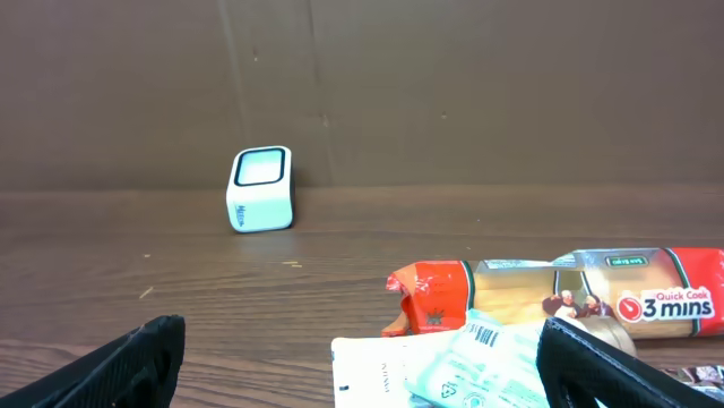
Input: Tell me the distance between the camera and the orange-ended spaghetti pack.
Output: 29.9 cm
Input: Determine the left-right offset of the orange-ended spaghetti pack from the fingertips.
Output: 24.1 cm to the right
